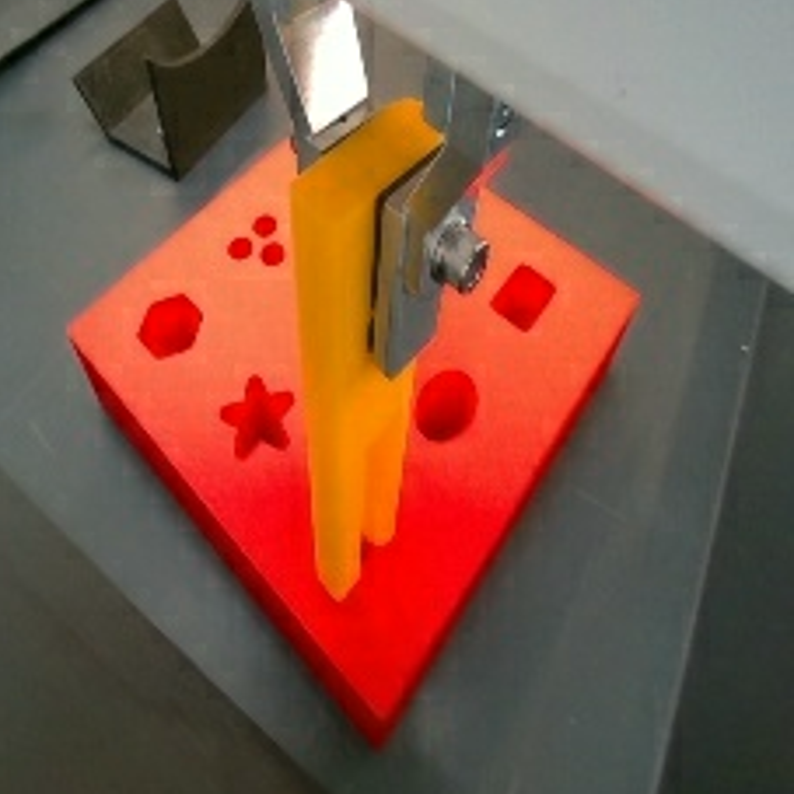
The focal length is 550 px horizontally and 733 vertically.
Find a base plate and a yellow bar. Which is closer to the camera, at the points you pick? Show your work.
Base plate: pixel (194, 351), depth ≈ 29.3 cm
Yellow bar: pixel (358, 417), depth ≈ 15.9 cm
Compare the depths: 15.9 < 29.3
Answer: yellow bar
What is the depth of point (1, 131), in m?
0.47
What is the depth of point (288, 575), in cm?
23.8
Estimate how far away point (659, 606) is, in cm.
27.8
